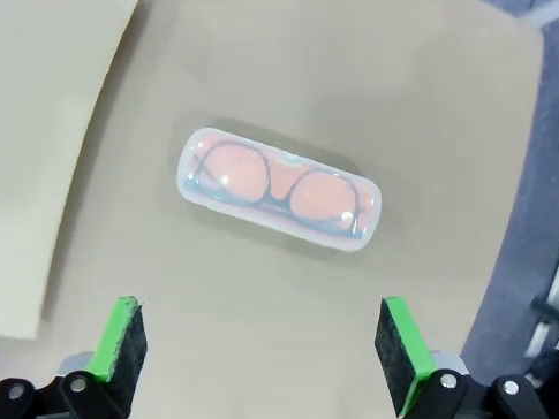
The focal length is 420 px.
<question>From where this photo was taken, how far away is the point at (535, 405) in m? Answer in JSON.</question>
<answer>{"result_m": 0.086}</answer>
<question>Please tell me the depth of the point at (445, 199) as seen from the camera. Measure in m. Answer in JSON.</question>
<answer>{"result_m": 0.348}</answer>
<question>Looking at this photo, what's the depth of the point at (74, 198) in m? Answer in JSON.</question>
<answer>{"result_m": 0.338}</answer>
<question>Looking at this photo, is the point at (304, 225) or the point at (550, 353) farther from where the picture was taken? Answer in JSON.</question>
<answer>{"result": "point at (550, 353)"}</answer>
